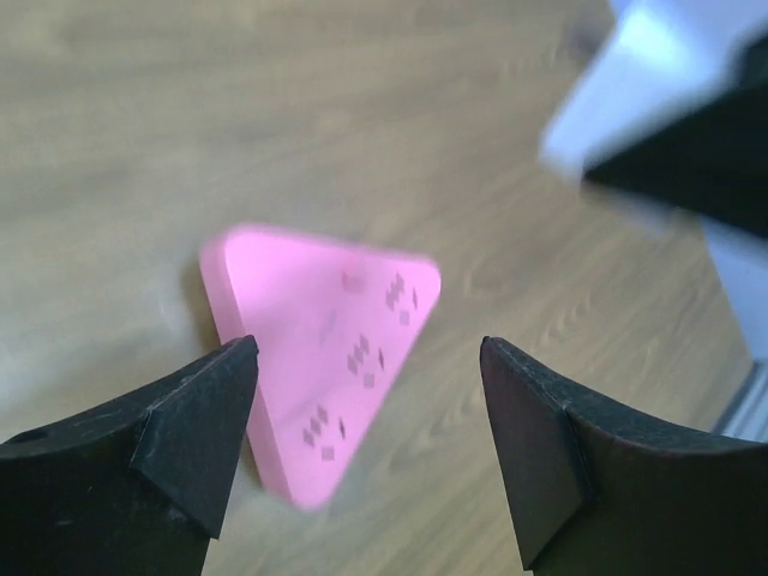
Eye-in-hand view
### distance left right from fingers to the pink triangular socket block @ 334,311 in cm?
left: 2.0 cm

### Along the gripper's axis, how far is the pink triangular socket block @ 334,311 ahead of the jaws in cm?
approx. 5.9 cm

